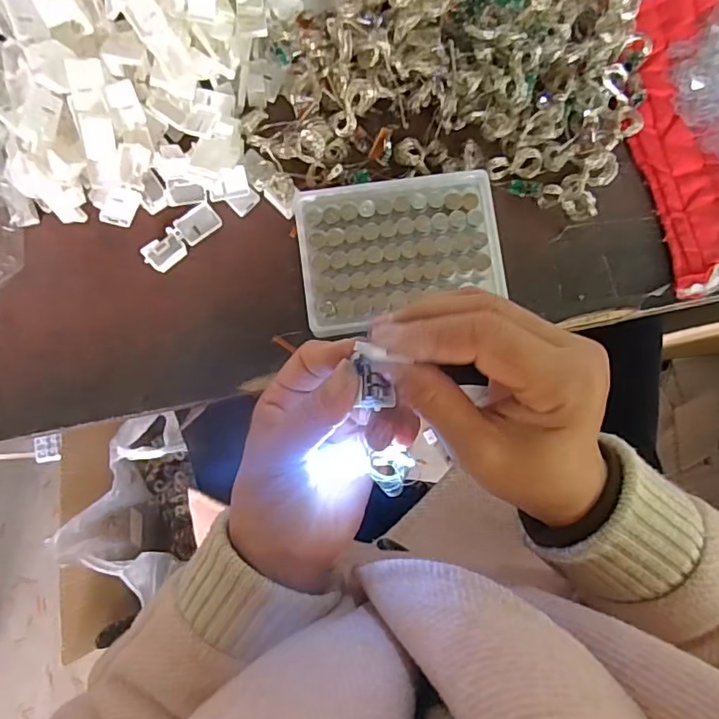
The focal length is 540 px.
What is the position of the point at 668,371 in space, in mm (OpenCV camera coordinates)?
(569, 22, 979)

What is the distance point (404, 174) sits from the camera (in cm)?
38.0

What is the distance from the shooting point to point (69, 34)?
13.72 inches

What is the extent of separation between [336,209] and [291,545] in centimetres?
21.2

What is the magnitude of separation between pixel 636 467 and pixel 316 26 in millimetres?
347

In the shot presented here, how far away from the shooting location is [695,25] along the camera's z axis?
15.53 inches

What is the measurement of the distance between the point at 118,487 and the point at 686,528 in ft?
2.312

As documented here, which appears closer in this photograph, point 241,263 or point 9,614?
point 241,263

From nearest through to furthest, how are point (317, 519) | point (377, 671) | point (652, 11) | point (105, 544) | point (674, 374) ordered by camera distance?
point (377, 671)
point (317, 519)
point (652, 11)
point (105, 544)
point (674, 374)

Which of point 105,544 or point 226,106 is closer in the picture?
point 226,106

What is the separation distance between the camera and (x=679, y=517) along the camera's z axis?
255mm

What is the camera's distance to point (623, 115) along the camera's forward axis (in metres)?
0.378

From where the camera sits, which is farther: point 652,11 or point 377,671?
point 652,11

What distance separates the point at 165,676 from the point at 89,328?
8.97 inches

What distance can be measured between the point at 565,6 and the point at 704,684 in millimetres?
383

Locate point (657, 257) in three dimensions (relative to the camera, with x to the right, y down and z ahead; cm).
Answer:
(21.0, -7.2, 37.9)

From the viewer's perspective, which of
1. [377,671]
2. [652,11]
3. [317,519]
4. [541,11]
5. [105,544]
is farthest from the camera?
[105,544]

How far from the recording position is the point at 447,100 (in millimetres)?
357

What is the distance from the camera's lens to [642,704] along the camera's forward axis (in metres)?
0.200

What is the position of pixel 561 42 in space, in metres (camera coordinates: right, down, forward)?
(0.129, -0.201, 0.350)

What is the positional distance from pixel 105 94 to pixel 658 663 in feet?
1.339

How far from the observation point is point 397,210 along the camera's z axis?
359 mm

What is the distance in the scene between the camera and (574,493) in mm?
231
